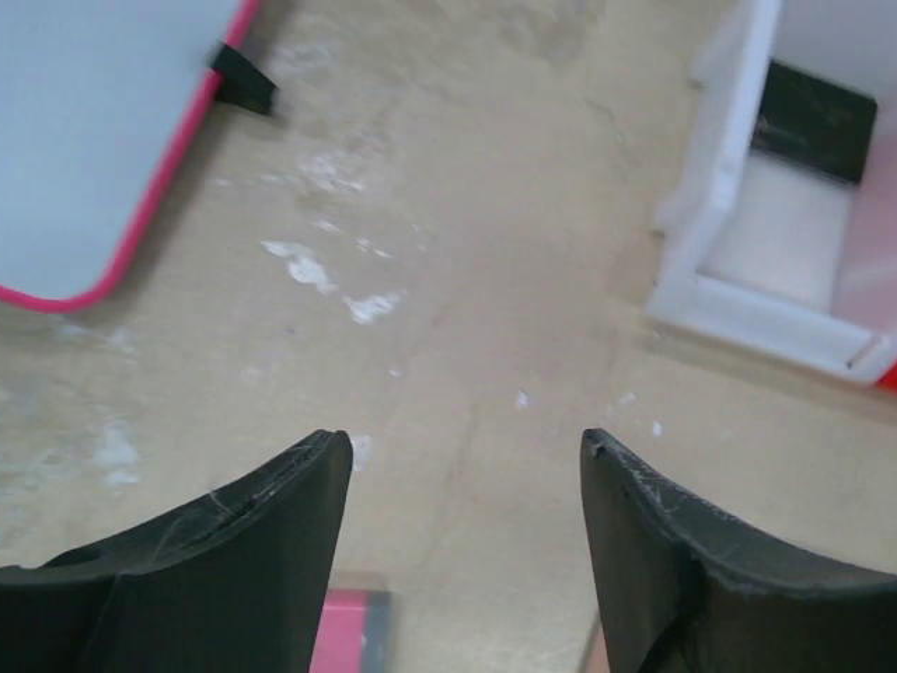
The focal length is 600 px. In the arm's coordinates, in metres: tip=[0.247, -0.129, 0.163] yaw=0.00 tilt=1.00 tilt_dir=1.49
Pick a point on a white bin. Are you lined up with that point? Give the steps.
White bin: pixel (820, 267)
Going straight down, the gripper lands at: (439, 442)
Offset right in the image ~ 0.205 m
Offset up in the image ~ 0.095 m
Image right, in the arm's axes = (cos(yaw), sin(yaw)) = (cos(0.00), sin(0.00)) = (1.000, 0.000)
Image up, in the arm's axes = (-sin(yaw), cos(yaw)) = (0.000, 1.000)
Move = offset right * image right + offset up * image up = 0.205 * (1.000, 0.000) + 0.095 * (0.000, 1.000) = (0.205, 0.095) m
Goal = tip + move = (0.247, -0.129) + (0.205, 0.095) = (0.452, -0.034) m
Distance to move = sqrt(0.205**2 + 0.095**2) = 0.226 m
Lined up (within 0.02 m)? 0.226 >= 0.02, so no
